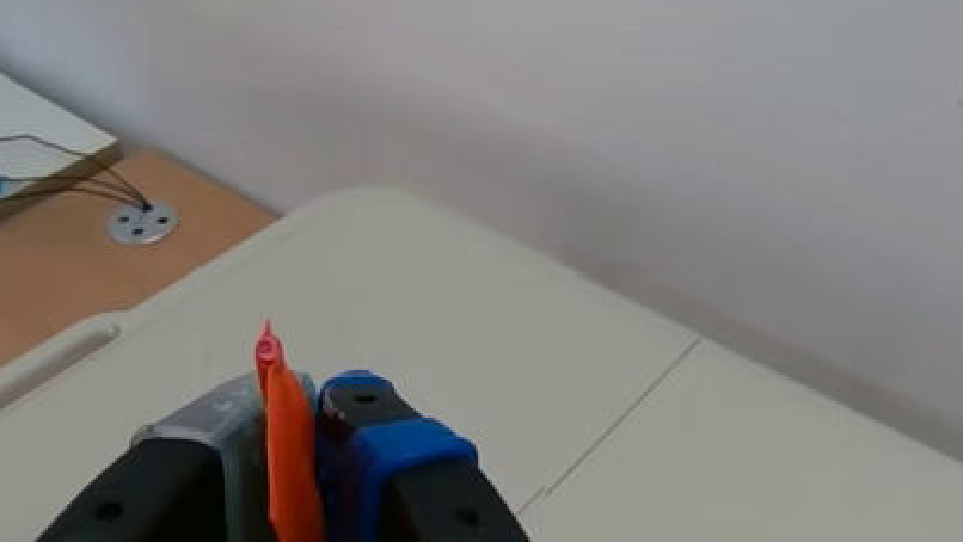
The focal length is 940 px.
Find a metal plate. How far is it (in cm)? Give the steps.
Position in the image: (135, 228)
Endpoints: (108, 227), (177, 222)
Size in the image = sqrt((177 - 108)**2 + (227 - 222)**2) = 69 px
Actual size ~ 7.4 cm
Distance = focal length * actual size / size in the image = 940 * 7.4 / 69 = 100.8 cm
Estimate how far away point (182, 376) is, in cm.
52.8
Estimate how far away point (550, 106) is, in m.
0.697
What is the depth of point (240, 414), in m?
0.112
